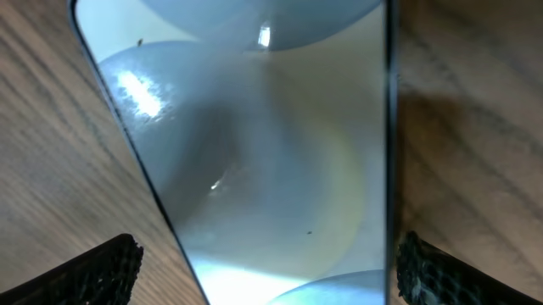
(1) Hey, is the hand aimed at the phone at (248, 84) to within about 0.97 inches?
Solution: no
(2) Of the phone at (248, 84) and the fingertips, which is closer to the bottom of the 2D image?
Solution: the fingertips
